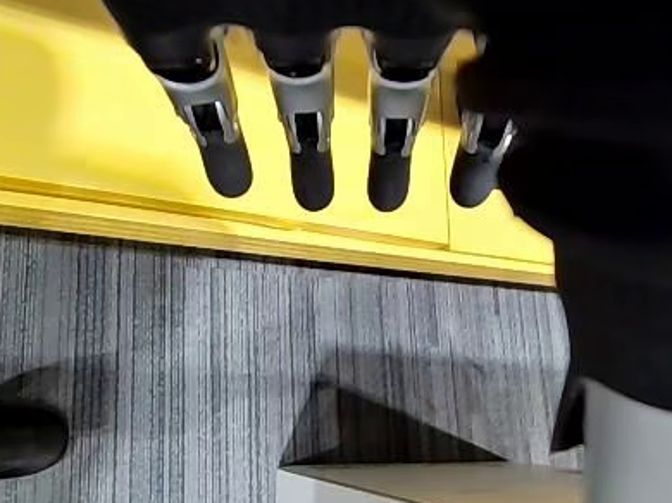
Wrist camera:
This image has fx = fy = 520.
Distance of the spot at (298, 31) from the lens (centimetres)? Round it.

8cm.

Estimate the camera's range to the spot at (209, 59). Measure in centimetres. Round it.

10cm.

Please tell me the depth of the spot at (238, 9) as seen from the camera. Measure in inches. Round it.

3in.

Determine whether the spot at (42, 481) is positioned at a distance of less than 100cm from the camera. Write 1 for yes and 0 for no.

1

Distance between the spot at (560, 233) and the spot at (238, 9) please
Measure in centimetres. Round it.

5cm.

